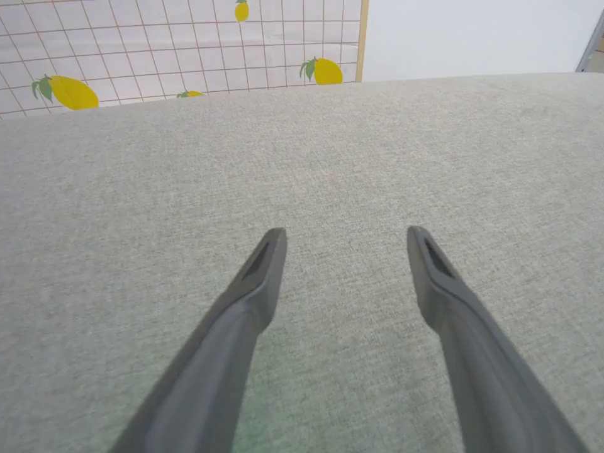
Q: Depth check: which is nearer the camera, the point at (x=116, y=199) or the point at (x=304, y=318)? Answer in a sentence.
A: That's the point at (x=304, y=318).
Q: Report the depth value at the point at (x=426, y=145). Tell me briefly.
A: Approximately 21.1 centimeters.
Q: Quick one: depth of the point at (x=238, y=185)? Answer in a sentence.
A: It's 17.8 centimeters away.
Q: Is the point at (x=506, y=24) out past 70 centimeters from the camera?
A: Yes
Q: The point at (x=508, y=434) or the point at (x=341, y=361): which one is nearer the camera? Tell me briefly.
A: The point at (x=508, y=434), by the look of it.
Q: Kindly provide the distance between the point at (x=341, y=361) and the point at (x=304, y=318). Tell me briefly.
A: Just about 2.1 centimeters.
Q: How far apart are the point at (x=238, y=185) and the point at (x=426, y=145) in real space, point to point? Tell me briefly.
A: Estimated: 13.4 centimeters.
